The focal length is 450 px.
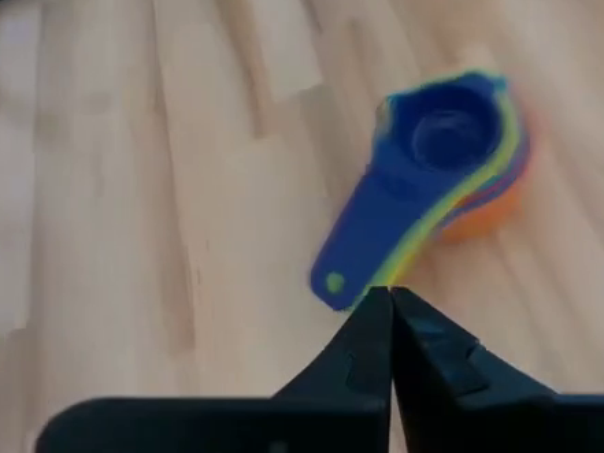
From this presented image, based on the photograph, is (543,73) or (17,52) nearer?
(543,73)

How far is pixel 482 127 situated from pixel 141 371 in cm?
26.2

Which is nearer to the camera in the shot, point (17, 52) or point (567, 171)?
point (567, 171)

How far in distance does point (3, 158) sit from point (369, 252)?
0.40m

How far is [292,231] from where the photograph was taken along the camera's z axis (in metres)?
0.30

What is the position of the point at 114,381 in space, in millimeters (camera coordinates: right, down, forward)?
(-125, 104, 313)

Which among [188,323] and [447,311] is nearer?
[447,311]

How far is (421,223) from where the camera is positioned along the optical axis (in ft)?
0.66

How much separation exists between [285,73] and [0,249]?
0.28 m

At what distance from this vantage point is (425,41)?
1.050 ft

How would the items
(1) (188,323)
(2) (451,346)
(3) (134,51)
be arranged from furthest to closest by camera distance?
(3) (134,51)
(1) (188,323)
(2) (451,346)

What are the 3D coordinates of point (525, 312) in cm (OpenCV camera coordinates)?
(12.3, 4.8, 23.1)

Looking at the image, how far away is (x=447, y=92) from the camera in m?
0.22

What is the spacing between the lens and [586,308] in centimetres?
22.0

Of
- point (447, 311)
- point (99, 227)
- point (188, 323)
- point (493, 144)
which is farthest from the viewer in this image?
point (99, 227)

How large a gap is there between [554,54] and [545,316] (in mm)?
177

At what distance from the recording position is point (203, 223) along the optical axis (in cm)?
33.4

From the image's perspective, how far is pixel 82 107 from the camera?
0.43 m

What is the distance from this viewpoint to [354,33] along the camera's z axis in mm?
348

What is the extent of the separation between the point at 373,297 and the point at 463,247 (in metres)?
0.18

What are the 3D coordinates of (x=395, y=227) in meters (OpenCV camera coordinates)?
(0.044, 0.001, 0.204)

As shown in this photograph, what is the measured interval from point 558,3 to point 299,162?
0.21 metres

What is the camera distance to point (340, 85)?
33.4 cm
